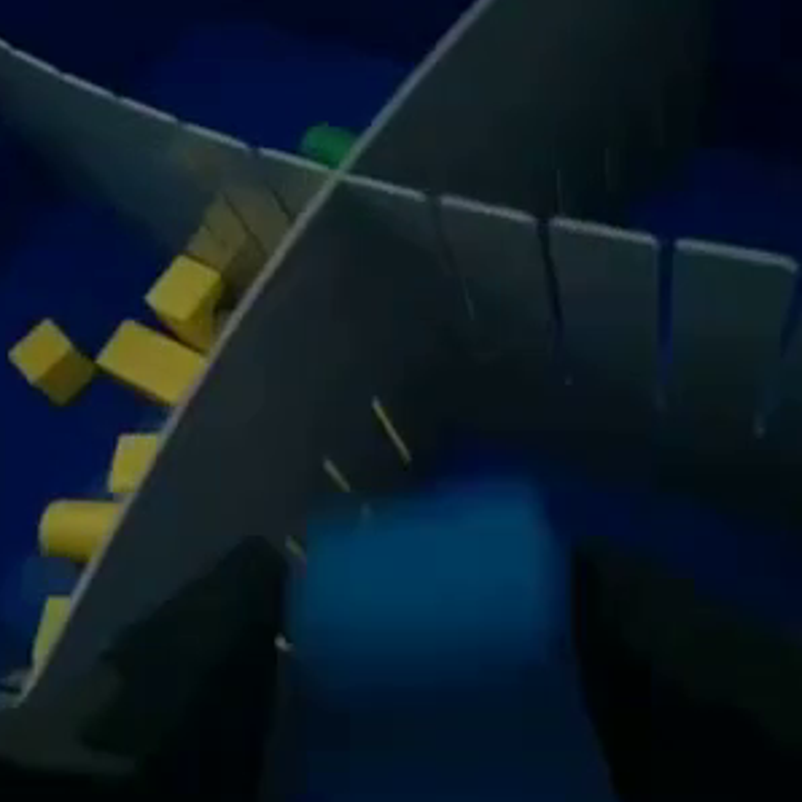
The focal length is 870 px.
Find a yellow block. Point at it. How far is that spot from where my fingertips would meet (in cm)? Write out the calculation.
Where the fingertips would meet: pixel (436, 577), depth ≈ 11.0 cm
Yellow block: pixel (55, 364), depth ≈ 47.1 cm
Ahead = object depth - fingertip depth = 47.1 - 11.0 = 36.1 cm
Right of the fingertips ≈ -17.3 cm
Down from the fingertips ≈ -5.1 cm
Total distance = √(ahead² + right² + down²) = √(36.1² + (-17.3)² + (-5.1)²) = 40.4 cm
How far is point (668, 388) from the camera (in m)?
0.279
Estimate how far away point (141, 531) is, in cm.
22.8
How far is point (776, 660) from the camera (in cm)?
7.2
